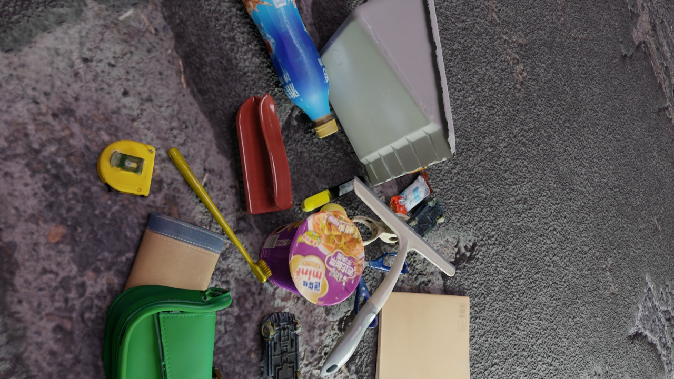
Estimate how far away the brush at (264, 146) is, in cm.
59.9
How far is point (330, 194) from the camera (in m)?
0.689
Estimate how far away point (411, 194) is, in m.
0.768
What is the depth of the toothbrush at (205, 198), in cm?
57.1
